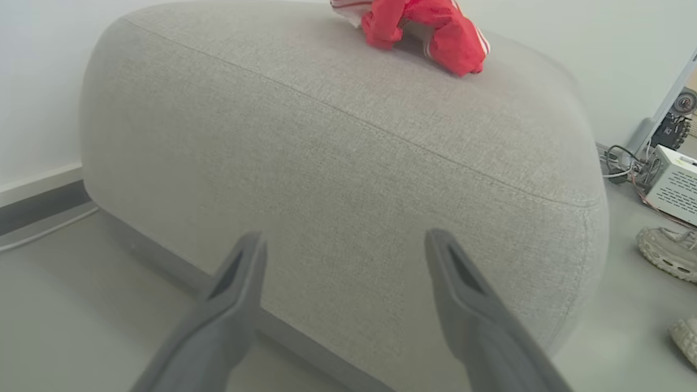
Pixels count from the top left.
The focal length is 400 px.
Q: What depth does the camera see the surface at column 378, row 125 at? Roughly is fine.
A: about 32 centimeters
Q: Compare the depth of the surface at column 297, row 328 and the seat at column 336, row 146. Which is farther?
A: the surface at column 297, row 328
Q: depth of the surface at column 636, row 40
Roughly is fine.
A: about 131 centimeters
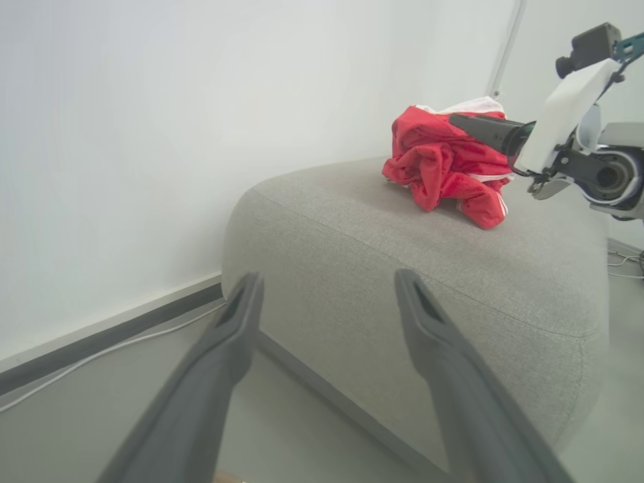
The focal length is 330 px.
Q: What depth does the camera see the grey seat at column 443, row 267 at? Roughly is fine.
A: about 37 centimeters
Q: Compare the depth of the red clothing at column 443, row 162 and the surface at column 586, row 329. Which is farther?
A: the red clothing at column 443, row 162
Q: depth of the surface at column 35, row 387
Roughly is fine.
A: about 52 centimeters
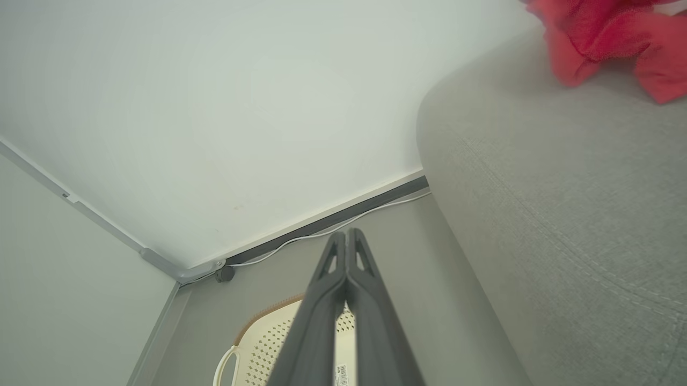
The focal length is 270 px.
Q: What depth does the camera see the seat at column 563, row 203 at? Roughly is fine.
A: about 21 centimeters
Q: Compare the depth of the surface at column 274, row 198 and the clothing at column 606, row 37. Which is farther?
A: the surface at column 274, row 198
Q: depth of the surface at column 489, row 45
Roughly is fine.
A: about 59 centimeters
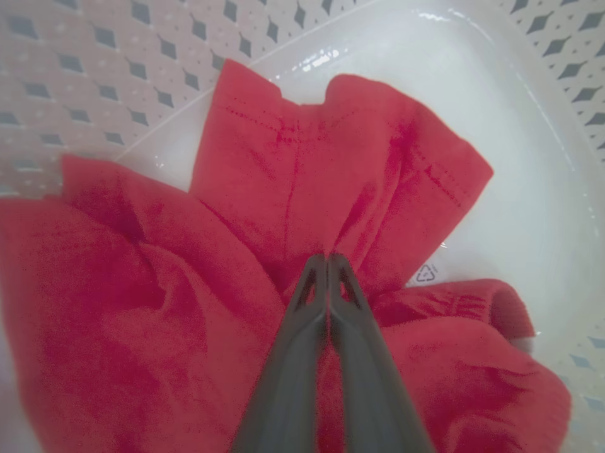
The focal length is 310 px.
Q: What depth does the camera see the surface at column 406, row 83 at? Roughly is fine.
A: about 16 centimeters
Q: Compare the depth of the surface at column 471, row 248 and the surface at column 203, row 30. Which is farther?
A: the surface at column 471, row 248
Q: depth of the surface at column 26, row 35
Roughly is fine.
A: about 9 centimeters
